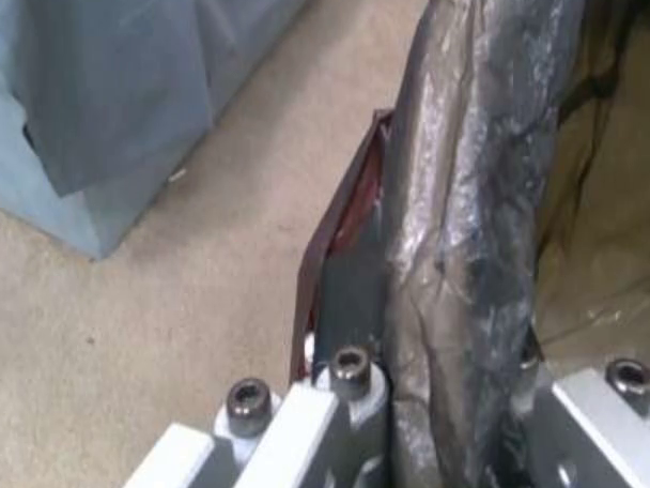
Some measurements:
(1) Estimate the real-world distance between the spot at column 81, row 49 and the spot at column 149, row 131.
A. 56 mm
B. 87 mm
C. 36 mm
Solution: B. 87 mm
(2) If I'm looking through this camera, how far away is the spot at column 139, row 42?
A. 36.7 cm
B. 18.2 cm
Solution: A. 36.7 cm
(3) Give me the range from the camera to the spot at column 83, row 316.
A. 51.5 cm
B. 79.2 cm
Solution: A. 51.5 cm
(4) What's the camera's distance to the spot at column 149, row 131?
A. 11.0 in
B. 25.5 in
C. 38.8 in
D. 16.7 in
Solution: D. 16.7 in
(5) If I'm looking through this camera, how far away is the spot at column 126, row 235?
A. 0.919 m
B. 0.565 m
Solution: B. 0.565 m
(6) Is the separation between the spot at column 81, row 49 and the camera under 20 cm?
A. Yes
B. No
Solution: B. No
